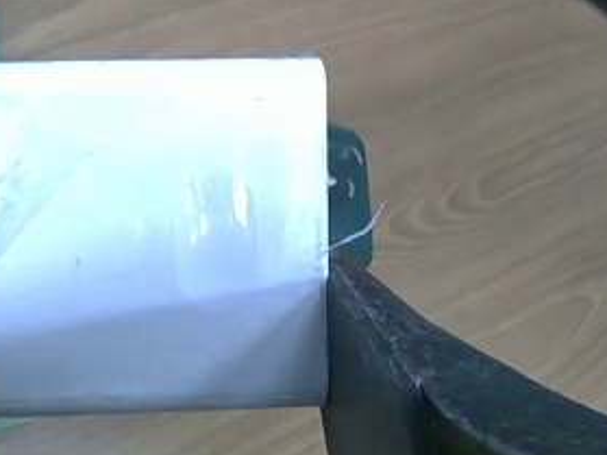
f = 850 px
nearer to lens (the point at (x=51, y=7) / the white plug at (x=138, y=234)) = the white plug at (x=138, y=234)
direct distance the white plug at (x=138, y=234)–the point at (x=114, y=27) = 23.7 centimetres
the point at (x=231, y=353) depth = 12.7 centimetres
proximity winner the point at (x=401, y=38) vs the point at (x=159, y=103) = the point at (x=159, y=103)
